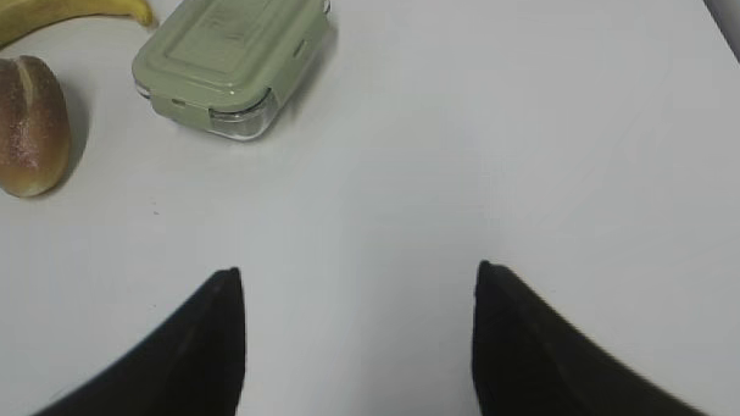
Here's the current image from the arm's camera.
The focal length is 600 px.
How far are the tips of the gripper jaws from the roll at (x=21, y=122)? No need to be exact. Answer: Distance from the fingertips to the roll at (x=21, y=122): 35 cm.
